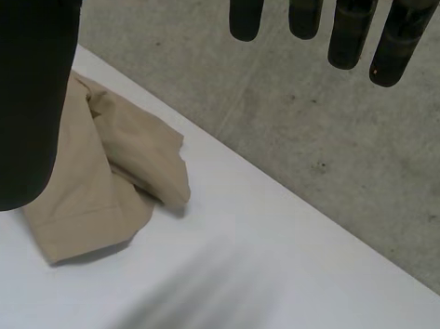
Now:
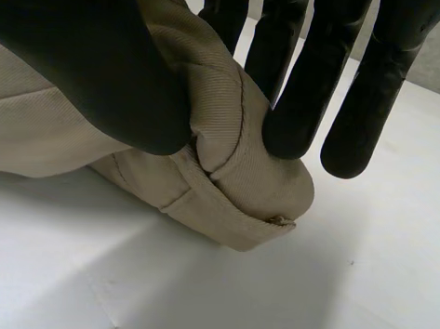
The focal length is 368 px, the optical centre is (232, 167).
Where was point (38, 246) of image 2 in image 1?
out of view
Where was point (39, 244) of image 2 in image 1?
out of view
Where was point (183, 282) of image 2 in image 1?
out of view
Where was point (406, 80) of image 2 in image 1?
[279, 182]
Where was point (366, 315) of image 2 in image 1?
out of view
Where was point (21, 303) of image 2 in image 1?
out of view
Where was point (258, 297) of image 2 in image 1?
out of view
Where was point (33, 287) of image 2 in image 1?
out of view
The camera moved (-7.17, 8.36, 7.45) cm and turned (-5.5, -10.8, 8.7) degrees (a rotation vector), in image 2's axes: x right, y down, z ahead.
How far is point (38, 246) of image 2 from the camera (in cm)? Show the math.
In image 1: out of view, so can't triangulate
Estimated depth ≈ 14.6 cm
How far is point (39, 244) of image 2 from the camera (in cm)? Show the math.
In image 1: out of view, so can't triangulate
Estimated depth ≈ 14.7 cm
